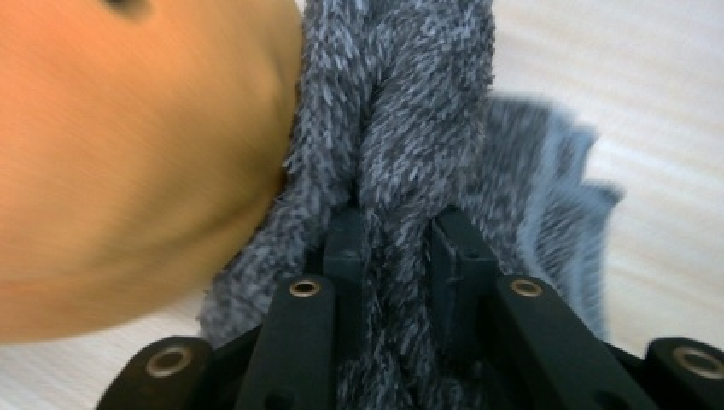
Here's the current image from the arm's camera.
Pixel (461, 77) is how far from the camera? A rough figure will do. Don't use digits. nine centimetres
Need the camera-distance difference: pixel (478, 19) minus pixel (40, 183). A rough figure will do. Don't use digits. three centimetres
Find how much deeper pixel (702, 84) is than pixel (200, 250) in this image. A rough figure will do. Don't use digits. five centimetres
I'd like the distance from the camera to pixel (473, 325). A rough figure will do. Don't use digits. seven centimetres
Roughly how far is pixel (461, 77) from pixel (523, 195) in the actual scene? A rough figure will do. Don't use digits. four centimetres
